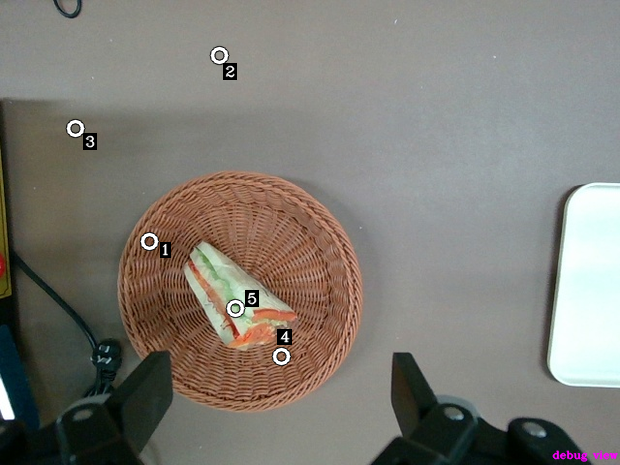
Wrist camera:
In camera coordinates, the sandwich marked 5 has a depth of 37.9 cm.
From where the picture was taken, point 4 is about 49.2 cm away.
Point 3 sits 47.9 cm from the camera.
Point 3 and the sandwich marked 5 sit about 32.7 cm from each other.
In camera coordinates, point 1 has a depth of 45.3 cm.
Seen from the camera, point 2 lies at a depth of 46.2 cm.
